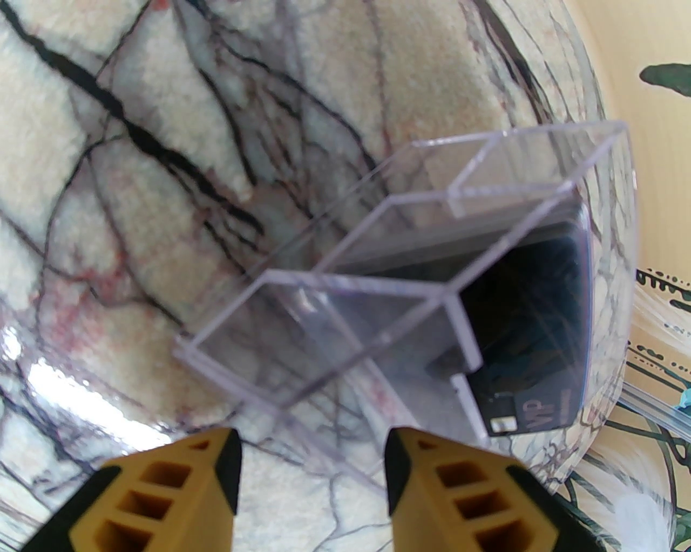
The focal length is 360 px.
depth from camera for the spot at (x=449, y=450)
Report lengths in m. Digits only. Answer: 0.071
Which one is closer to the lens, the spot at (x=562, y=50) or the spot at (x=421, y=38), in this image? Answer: spot at (x=421, y=38)
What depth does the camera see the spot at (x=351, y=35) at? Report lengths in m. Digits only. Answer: 0.088
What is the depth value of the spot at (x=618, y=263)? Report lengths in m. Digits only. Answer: 0.225
